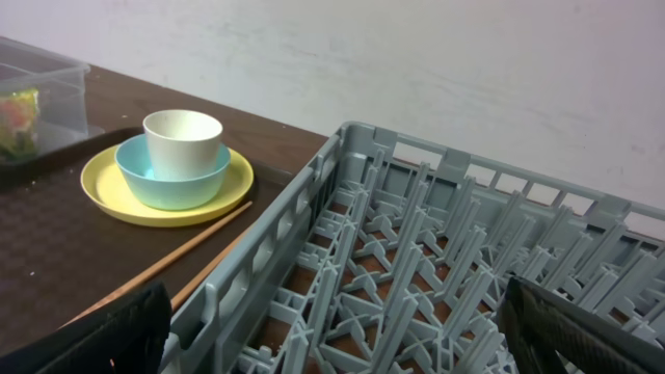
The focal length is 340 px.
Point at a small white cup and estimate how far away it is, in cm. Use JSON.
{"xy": [183, 131], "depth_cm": 36.9}
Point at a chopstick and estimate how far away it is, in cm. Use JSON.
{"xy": [224, 219], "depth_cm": 36.9}
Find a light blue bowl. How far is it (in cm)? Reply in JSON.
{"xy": [169, 195], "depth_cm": 34.5}
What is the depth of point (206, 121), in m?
0.373
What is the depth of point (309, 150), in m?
0.573
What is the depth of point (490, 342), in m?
0.204
